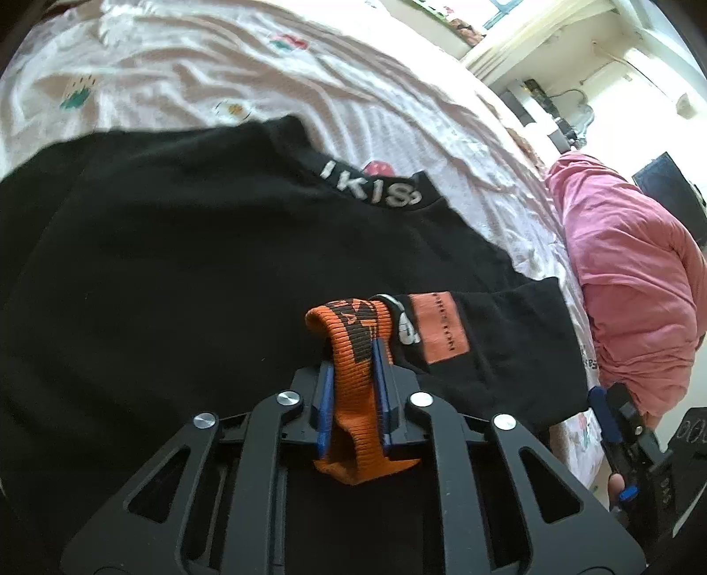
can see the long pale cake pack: N
